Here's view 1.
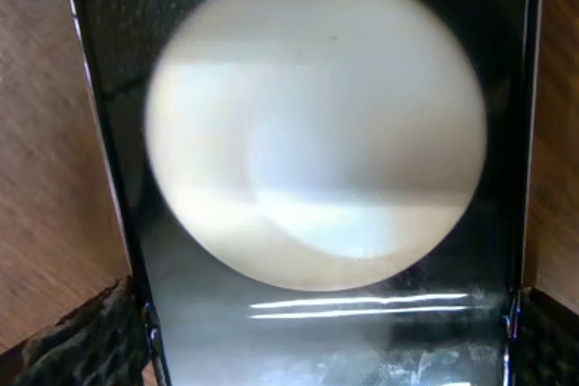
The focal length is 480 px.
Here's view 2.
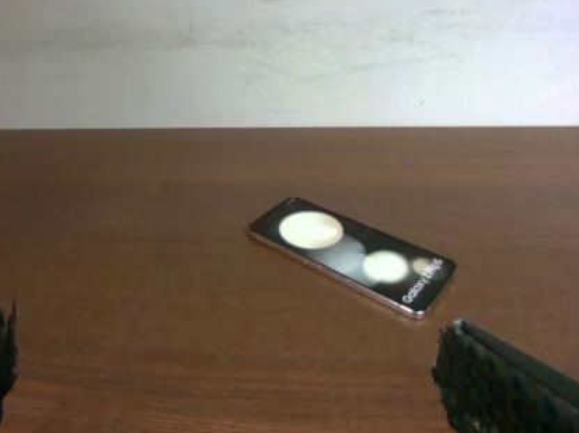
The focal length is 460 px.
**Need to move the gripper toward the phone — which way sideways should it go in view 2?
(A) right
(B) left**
(A)

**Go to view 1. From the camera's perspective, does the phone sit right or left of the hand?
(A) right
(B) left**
(A)

